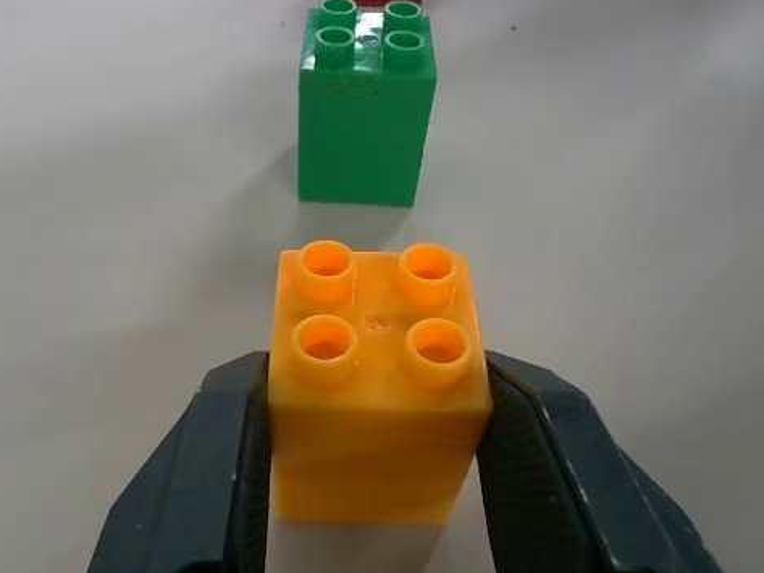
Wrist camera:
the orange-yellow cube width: 3 cm
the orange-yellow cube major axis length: 5 cm
